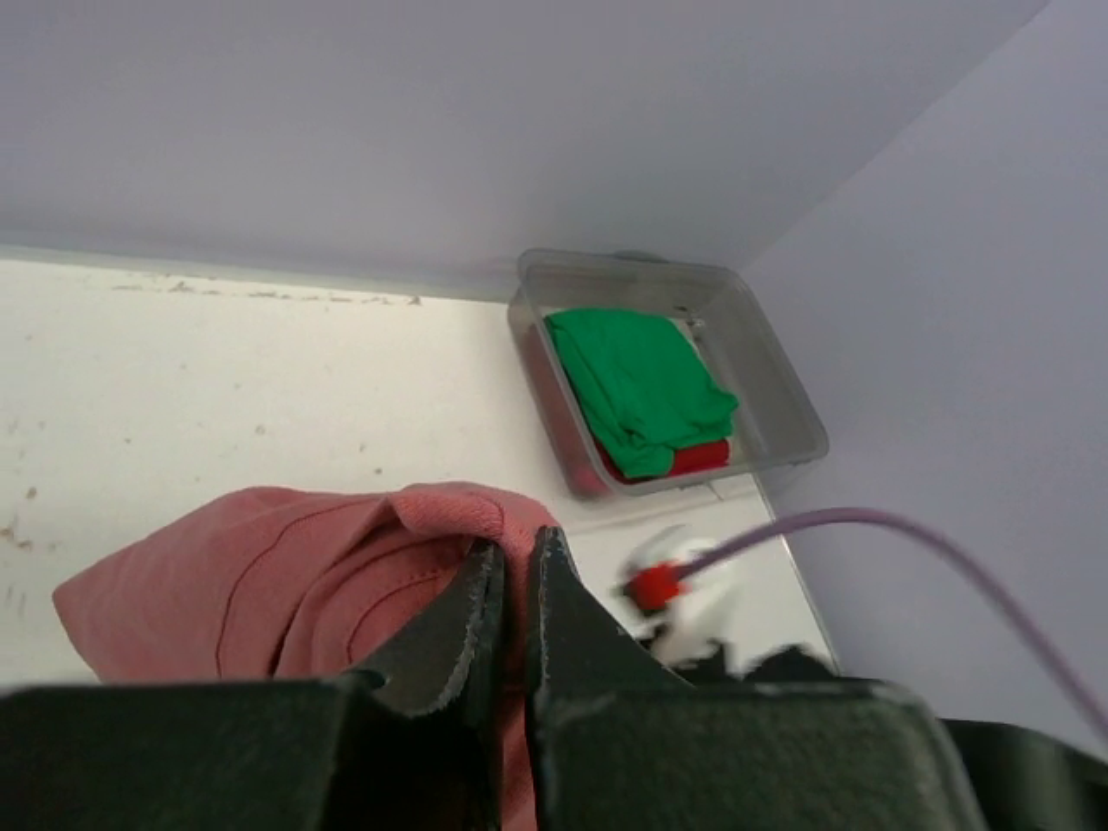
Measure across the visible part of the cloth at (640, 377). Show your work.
Actual size ≈ 19.3 cm
Endpoints: (598, 308), (683, 447)
Size in the image = √((683 - 598)² + (447 - 308)²) = 163 px
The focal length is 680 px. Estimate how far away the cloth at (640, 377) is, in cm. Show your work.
Depth = focal length × actual size / size in the image = 680 × 19.3 / 163 = 80.5 cm
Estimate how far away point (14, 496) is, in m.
0.462
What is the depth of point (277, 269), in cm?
67.2
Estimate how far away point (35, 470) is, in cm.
47.6
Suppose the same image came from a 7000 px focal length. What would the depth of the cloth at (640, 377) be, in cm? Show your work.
Depth = focal length × actual size / size in the image = 7000 × 19.3 / 163 = 828.8 cm
